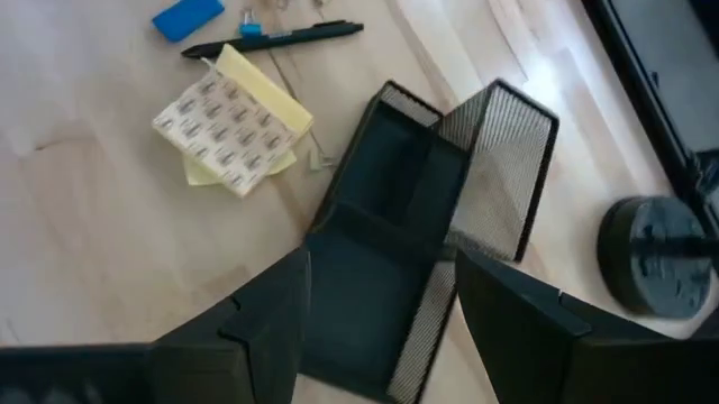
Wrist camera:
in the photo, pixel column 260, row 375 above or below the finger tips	below
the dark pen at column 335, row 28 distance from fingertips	24.6 centimetres
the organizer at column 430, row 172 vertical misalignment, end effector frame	3.0 centimetres down
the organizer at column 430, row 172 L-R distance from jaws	5.1 centimetres right
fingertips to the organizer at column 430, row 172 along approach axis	20.0 centimetres
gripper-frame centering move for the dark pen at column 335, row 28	2.9 centimetres left and 8.2 centimetres up
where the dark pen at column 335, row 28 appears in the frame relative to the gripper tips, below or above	above
